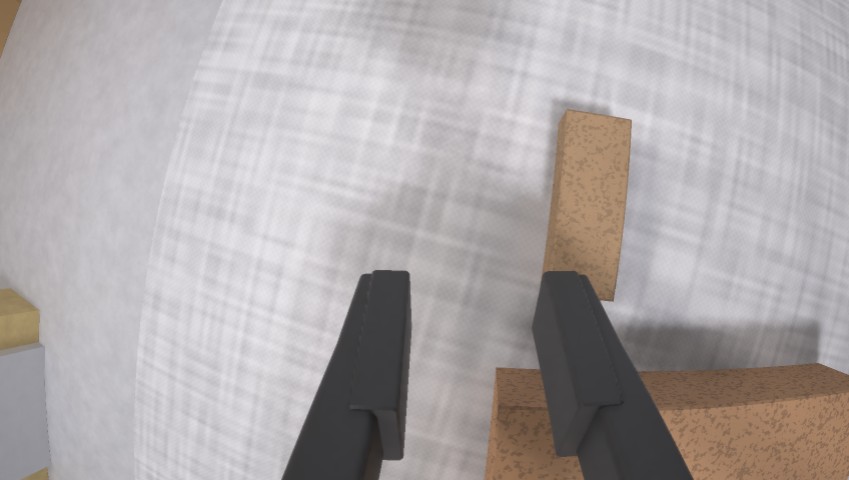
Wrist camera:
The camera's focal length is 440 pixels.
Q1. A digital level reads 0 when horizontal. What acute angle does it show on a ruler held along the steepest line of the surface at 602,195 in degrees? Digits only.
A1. 0

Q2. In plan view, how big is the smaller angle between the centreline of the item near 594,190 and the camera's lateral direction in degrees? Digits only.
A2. 83

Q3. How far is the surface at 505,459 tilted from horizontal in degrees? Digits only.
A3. 0

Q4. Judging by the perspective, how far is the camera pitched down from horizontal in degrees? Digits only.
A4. 82

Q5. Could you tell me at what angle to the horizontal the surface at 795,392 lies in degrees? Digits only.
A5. 89

